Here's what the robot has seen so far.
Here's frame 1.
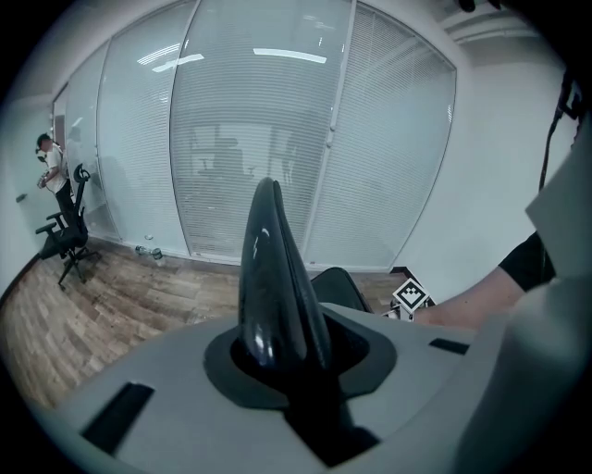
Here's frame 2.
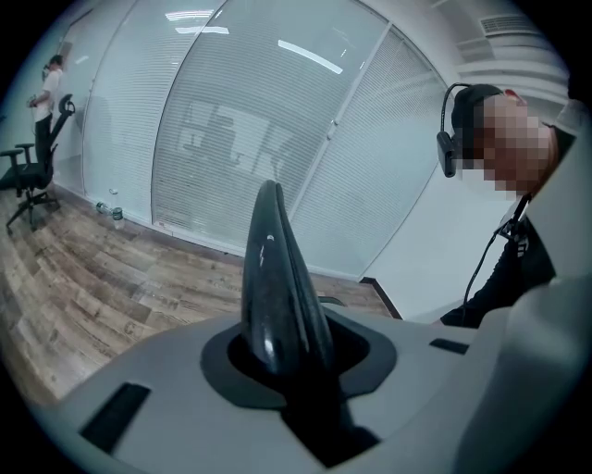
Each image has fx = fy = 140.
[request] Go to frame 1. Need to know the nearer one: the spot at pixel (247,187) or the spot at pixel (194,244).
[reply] the spot at pixel (247,187)
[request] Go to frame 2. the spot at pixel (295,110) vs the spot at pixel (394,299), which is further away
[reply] the spot at pixel (394,299)
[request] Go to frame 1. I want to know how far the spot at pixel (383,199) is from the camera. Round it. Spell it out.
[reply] one hundred four centimetres
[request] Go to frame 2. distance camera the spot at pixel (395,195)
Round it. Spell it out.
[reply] one hundred seven centimetres
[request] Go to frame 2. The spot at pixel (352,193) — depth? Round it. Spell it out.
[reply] one hundred three centimetres
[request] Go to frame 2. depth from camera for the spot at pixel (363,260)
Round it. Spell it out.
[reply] one hundred forty-five centimetres
